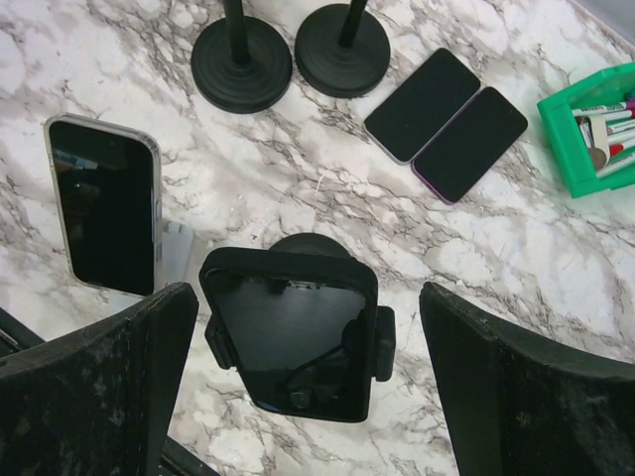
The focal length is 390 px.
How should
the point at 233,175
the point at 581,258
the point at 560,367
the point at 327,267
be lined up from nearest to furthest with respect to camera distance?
the point at 560,367 → the point at 327,267 → the point at 233,175 → the point at 581,258

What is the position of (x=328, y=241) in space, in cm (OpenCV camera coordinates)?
(0.9, 0.1, 41.4)

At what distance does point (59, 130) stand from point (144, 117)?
0.600ft

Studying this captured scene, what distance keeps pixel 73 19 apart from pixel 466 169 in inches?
18.58

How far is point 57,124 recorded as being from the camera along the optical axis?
249 mm

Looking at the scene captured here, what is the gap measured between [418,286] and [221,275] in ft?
1.03

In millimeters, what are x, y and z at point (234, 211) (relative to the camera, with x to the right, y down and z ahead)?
(-93, -31, 420)

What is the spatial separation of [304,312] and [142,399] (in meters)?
0.08

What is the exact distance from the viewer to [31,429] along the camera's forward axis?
0.216 feet

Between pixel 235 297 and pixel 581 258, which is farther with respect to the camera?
pixel 581 258

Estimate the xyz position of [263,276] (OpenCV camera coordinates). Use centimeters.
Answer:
(-2.2, 1.4, 15.3)

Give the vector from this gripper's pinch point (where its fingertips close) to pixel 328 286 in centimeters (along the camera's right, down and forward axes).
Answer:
(0.9, -0.2, 0.1)

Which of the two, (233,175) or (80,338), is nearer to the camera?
(80,338)

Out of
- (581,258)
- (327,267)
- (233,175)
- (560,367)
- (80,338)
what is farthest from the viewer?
(581,258)

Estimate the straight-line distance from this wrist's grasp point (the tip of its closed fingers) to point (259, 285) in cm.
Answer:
2.1

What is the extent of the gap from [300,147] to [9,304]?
338 millimetres

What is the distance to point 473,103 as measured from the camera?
0.46m

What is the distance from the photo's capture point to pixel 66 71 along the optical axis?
1.375 feet

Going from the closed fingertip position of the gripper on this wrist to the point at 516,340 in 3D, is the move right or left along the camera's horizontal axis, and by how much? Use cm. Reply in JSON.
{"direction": "right", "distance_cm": 4.9}

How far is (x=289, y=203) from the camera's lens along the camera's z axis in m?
0.43

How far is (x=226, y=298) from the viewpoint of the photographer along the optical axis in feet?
0.55

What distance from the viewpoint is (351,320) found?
0.17m

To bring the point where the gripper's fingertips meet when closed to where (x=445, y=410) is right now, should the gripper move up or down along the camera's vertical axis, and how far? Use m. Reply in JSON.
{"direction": "down", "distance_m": 0.033}

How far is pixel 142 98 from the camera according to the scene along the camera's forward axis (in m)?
0.42

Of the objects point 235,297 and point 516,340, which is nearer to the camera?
point 516,340

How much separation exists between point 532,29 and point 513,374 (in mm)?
559

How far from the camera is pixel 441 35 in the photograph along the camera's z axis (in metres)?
0.47
